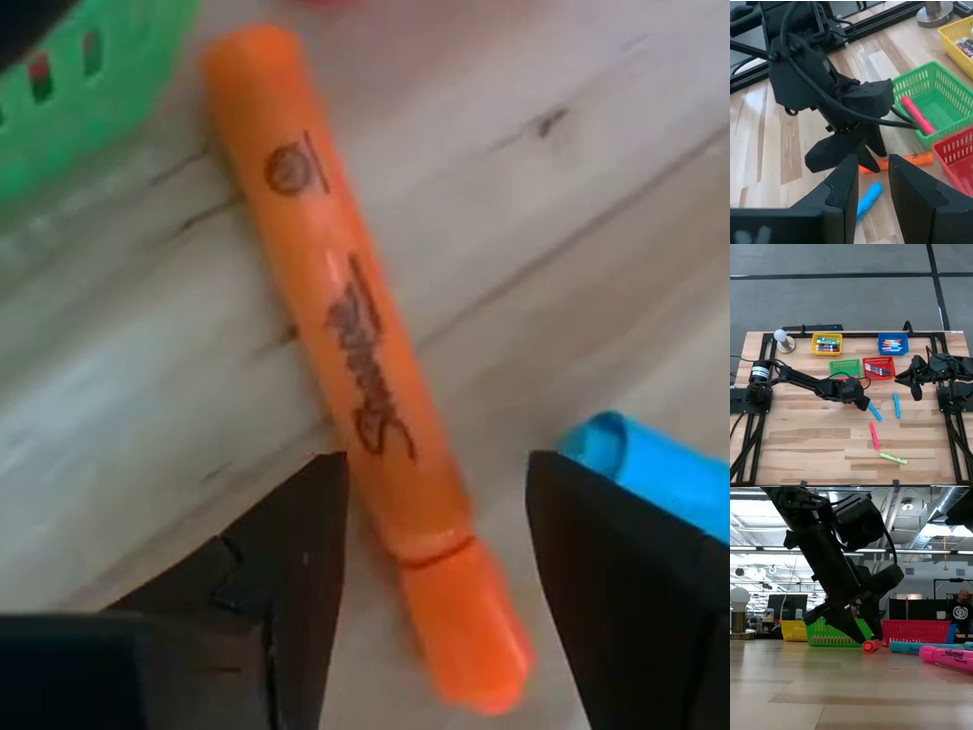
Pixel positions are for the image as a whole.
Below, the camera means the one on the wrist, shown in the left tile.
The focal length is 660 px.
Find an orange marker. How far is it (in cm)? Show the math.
Location: (361, 406)
Opposite edges: (321, 390), (411, 354)
Apparent span = sqrt((411 - 321)**2 + (390 - 354)**2) = 97 px
Actual span ~ 1.6 cm
Distance from the camera = focal length * actual span / apparent span = 660 * 1.6 / 97 = 10.9 cm
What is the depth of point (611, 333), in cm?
14.3
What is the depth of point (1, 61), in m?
0.064
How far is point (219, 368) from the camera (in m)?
0.116
